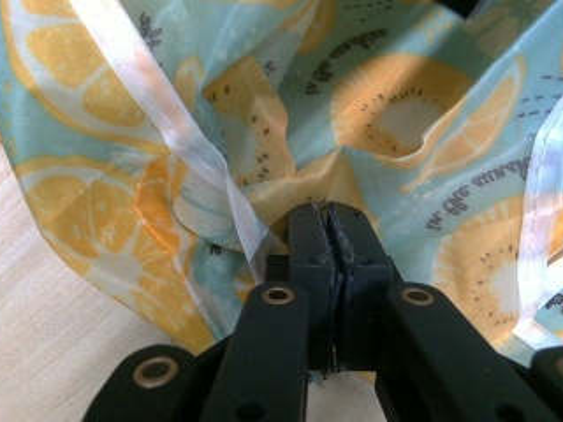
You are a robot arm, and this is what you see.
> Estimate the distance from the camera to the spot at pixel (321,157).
9.7 centimetres
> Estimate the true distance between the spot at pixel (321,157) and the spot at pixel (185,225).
3.8 centimetres
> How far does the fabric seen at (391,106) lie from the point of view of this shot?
9.9 centimetres
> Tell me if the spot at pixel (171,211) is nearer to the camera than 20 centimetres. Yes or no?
Yes
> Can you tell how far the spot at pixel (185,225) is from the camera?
9.4 centimetres
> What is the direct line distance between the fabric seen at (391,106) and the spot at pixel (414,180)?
2.0 centimetres
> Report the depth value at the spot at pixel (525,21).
9.8 centimetres
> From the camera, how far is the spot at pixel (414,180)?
9.7 centimetres
